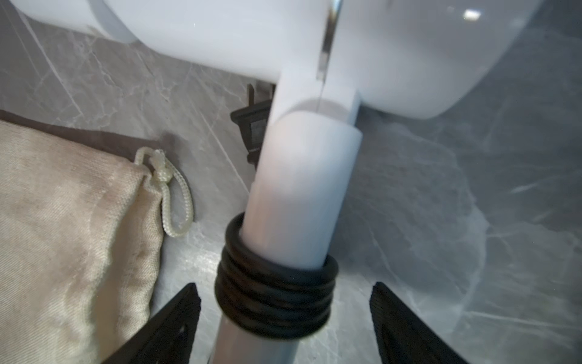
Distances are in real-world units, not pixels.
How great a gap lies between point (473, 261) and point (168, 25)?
0.162 meters

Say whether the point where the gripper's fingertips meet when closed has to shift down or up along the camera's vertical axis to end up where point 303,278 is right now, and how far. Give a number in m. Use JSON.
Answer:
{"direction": "up", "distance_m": 0.022}

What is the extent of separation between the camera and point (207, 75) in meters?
0.113

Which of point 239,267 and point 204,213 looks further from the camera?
point 204,213

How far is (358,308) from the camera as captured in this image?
4.49 inches

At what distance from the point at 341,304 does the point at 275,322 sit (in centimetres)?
6.8

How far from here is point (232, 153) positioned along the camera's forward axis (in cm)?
11.5

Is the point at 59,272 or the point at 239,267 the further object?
the point at 59,272

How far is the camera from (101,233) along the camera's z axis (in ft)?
0.314

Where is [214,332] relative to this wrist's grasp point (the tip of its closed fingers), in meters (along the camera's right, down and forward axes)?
(-0.045, 0.041, 0.034)

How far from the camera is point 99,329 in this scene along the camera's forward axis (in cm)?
10.6

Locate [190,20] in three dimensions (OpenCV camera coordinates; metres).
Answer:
(-0.028, -0.044, 0.062)

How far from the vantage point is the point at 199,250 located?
0.124 metres

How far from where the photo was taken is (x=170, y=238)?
0.414ft

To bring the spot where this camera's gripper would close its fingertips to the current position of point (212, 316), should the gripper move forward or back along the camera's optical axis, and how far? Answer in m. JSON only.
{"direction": "forward", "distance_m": 0.033}

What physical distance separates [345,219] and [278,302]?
0.201 ft

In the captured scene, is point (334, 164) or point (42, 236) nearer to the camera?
point (334, 164)

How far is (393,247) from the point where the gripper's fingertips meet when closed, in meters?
0.061

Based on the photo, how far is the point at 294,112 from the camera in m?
0.064

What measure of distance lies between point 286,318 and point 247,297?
14 millimetres

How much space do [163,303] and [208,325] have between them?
0.106 ft

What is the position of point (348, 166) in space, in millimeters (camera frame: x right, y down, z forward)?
(21, -4, 66)

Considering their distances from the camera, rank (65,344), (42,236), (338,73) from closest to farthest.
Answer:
(338,73), (65,344), (42,236)

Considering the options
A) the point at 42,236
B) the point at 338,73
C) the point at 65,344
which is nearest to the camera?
the point at 338,73

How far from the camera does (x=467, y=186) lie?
0.100 metres

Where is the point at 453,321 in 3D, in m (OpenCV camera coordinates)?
(0.089, 0.071, 0.107)

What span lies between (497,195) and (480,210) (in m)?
0.010
